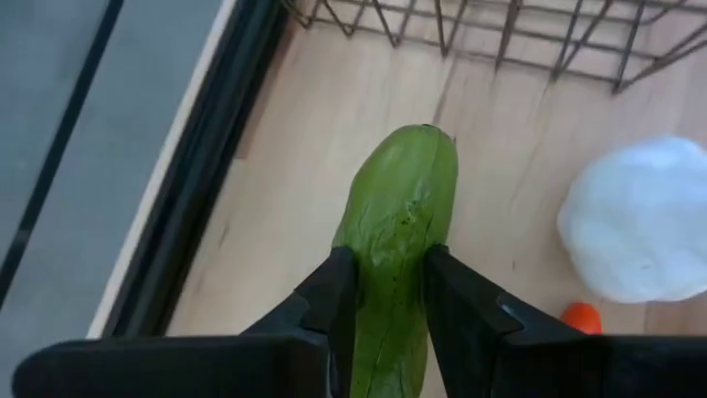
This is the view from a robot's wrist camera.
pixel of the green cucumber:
(394, 239)
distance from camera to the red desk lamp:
no red desk lamp visible
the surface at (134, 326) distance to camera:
7 in
